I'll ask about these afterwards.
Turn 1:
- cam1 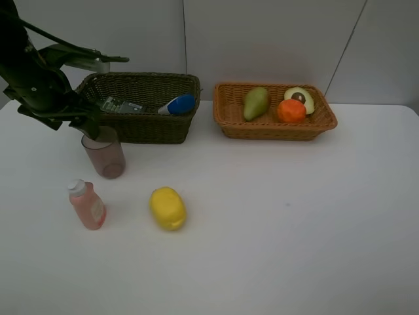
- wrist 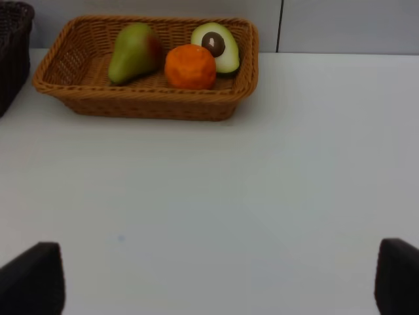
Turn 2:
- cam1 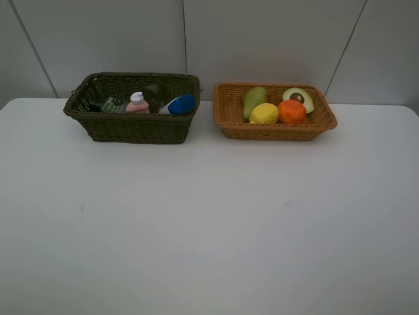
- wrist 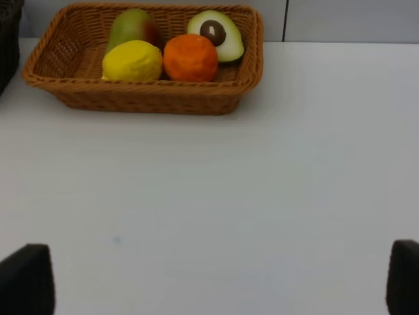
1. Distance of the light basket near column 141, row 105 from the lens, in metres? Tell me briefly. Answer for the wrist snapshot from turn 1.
That's 0.533 m.
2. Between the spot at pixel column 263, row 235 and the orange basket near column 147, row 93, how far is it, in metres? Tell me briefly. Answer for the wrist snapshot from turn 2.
I get 0.213 m.
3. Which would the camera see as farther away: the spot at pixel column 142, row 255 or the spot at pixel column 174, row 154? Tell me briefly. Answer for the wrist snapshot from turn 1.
Looks like the spot at pixel column 174, row 154.
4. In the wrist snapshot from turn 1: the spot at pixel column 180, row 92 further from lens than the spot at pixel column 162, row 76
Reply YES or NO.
NO
